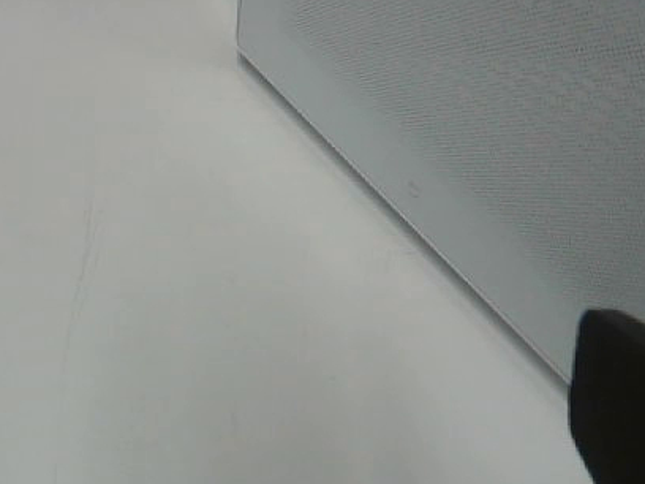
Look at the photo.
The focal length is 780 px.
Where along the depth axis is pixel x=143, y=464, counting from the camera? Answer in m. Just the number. 0.364
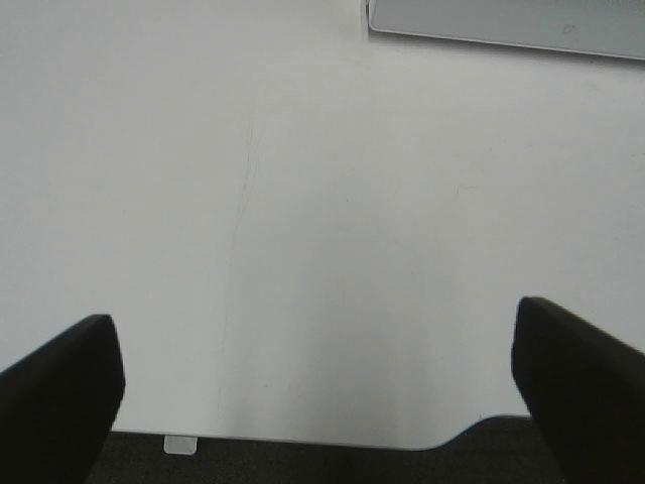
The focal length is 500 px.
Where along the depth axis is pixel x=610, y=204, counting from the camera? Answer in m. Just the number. 0.397
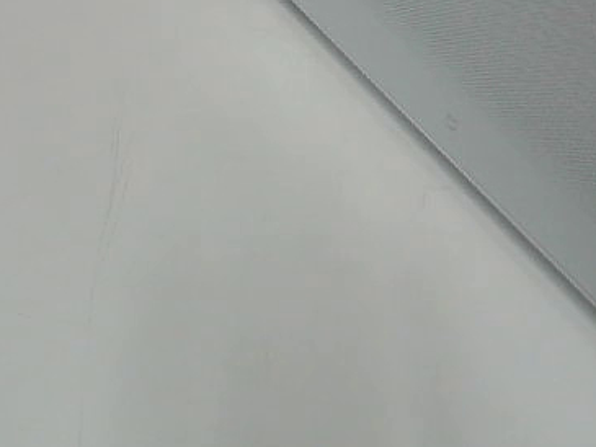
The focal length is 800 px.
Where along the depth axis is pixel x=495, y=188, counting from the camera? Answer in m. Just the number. 0.440
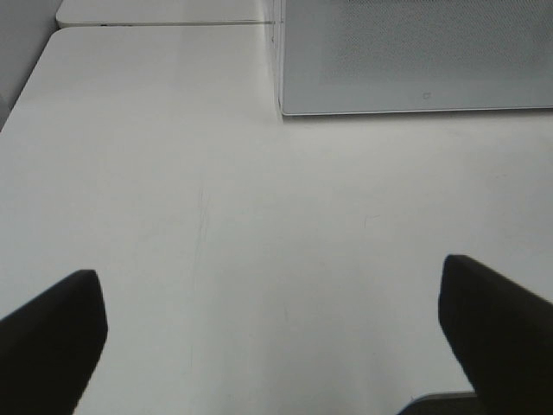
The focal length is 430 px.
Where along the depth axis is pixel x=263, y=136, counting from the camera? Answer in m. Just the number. 0.516
